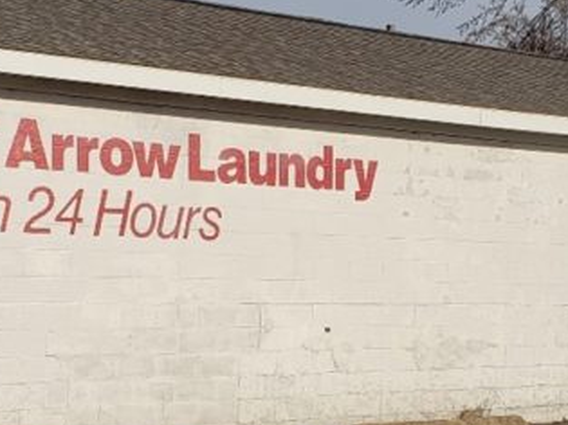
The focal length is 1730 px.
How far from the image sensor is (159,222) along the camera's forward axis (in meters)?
12.8

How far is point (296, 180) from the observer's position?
536 inches

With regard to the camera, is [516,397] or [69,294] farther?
[516,397]

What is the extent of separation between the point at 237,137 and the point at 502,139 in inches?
115

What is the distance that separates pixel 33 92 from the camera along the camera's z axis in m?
12.2

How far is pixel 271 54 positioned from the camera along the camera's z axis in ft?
48.0

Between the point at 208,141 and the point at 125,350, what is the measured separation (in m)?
1.70

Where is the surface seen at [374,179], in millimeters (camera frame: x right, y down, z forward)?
(739, -273, 14137)

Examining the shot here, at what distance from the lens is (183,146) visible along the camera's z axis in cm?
1297

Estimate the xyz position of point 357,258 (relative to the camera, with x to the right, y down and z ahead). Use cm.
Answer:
(60, 37, 1408)

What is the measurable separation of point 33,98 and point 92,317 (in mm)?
1627

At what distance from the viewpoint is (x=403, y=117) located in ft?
46.4

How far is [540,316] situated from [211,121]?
13.0 feet

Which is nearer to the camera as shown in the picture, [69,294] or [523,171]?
[69,294]

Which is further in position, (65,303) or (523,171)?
(523,171)

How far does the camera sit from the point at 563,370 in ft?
51.1

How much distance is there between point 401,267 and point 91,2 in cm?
354

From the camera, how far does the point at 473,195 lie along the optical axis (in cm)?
1487

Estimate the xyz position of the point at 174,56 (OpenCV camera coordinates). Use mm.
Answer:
(-830, -1182, 13183)

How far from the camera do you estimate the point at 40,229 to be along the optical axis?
12261 mm

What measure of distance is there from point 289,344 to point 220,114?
192 cm
